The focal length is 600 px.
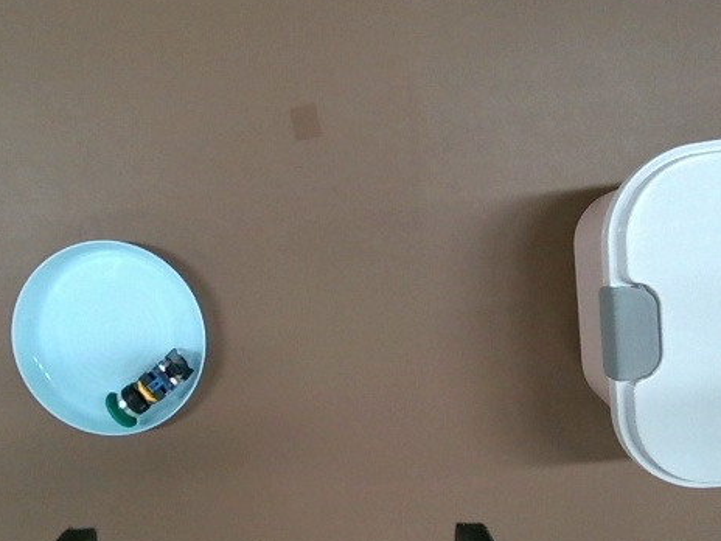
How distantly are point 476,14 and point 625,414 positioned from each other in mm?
357

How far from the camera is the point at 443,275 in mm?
565

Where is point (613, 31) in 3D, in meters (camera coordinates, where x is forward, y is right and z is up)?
(0.553, 0.220, 0.208)

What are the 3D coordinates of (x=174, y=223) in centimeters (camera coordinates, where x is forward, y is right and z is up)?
(55.7, -17.4, 4.4)

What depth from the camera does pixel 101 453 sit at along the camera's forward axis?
22.41 inches

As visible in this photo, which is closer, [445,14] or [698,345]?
[698,345]

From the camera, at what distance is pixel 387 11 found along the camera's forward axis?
54.8 cm

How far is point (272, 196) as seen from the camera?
1.827 ft

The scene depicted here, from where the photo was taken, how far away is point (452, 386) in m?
0.57

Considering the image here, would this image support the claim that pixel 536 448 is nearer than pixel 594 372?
No

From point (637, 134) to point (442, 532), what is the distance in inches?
16.24

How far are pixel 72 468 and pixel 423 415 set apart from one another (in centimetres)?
35.2

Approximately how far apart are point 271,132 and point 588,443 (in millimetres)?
417

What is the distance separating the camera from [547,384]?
573 millimetres

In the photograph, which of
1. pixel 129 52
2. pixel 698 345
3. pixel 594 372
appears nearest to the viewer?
pixel 698 345

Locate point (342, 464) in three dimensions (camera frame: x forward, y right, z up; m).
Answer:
(0.575, -0.018, -0.188)

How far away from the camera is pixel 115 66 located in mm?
546

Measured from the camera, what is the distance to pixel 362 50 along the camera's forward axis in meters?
0.55

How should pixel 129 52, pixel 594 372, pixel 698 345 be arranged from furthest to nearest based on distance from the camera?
1. pixel 129 52
2. pixel 594 372
3. pixel 698 345

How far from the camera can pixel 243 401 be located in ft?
1.87

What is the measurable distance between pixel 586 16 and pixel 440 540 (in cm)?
50.1

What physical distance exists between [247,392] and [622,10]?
0.48m
